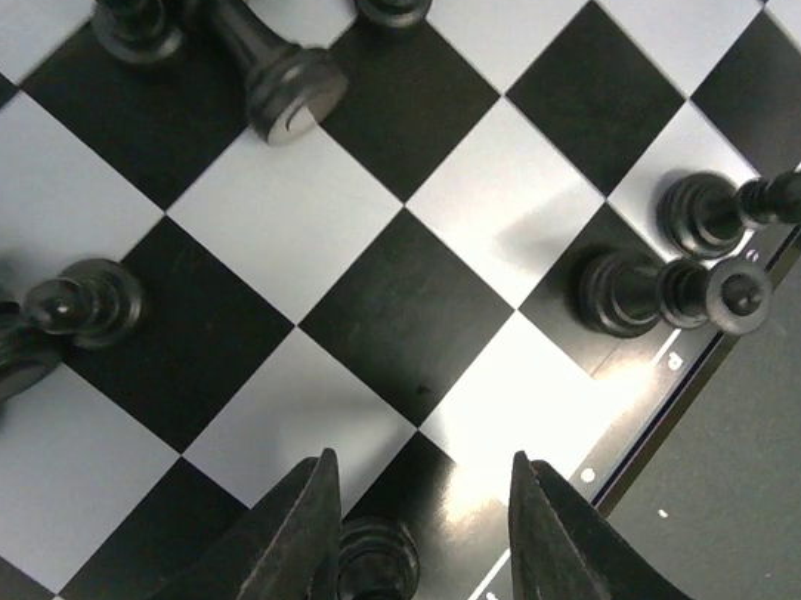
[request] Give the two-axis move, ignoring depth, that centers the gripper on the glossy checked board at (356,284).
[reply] 1.4 cm left and 2.3 cm up, then it's aligned.
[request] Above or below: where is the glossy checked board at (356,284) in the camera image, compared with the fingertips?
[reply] The glossy checked board at (356,284) appears above the fingertips in the camera image.
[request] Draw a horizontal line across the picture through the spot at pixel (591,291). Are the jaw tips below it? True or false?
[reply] True.
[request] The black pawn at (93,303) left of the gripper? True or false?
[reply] True.
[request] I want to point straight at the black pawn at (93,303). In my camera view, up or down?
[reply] Needs to go up.
